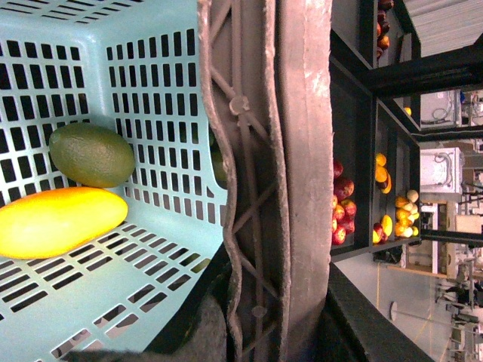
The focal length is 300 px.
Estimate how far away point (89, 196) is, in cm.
27.9
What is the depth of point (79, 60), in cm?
30.1
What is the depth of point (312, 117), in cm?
7.0
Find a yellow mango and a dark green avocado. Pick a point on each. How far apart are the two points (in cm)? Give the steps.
Yellow mango: at (56, 220), depth ≈ 25.1 cm
Dark green avocado: at (92, 155), depth ≈ 27.1 cm
Gap in the image plane ≈ 6.0 cm
Depth gap = 27.1 - 25.1 = 2.0 cm
Total distance = √(gap in the image plane² + depth gap²) = √(6.0² + 2.0²) = 6.3 cm
